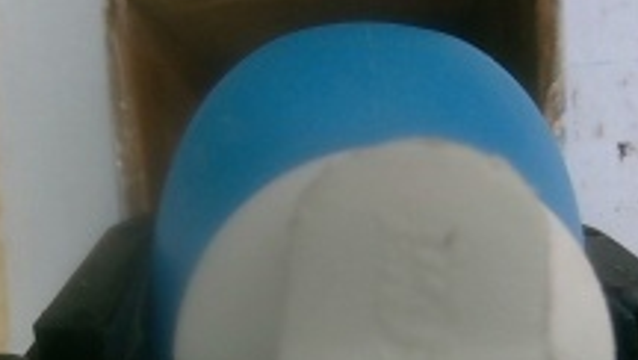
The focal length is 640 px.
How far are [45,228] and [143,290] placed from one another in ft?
0.896

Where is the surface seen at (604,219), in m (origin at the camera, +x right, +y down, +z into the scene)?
(0.130, 0.019, 0.300)

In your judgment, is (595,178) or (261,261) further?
(595,178)

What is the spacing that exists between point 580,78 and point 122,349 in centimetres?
28.0

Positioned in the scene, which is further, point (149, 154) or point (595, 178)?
point (595, 178)

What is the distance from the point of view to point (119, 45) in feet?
0.483

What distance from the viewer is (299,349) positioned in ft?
0.200

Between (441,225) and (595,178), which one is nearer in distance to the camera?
(441,225)

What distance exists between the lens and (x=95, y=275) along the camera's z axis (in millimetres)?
82

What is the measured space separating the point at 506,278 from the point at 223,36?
137mm

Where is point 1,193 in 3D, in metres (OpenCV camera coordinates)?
(-0.168, 0.007, 0.331)

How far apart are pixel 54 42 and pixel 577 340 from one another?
0.325m

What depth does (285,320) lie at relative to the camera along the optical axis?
0.062m

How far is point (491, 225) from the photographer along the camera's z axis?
6.6cm

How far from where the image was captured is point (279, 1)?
16.7cm

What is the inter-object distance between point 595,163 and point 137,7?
0.744ft

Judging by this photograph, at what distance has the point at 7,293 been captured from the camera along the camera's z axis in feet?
1.105

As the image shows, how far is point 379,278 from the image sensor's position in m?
0.063

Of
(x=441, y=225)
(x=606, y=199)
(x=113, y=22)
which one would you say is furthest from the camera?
(x=606, y=199)

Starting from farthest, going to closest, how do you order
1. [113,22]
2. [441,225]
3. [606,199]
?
1. [606,199]
2. [113,22]
3. [441,225]

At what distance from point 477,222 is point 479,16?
0.434ft

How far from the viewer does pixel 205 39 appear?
0.604ft

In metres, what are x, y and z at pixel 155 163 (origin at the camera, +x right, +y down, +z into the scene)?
(-0.041, -0.004, 0.158)
